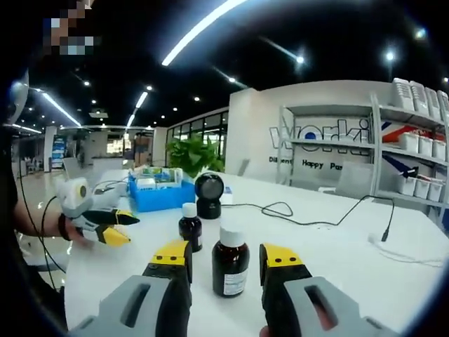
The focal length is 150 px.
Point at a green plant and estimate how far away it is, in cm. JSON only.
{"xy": [191, 154], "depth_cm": 75.2}
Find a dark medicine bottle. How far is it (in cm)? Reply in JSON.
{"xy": [231, 250], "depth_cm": 15.1}
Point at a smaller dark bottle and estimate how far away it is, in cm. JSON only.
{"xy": [191, 229], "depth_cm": 26.1}
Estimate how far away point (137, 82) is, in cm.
269.5
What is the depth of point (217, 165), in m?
0.901
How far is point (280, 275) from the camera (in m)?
0.063
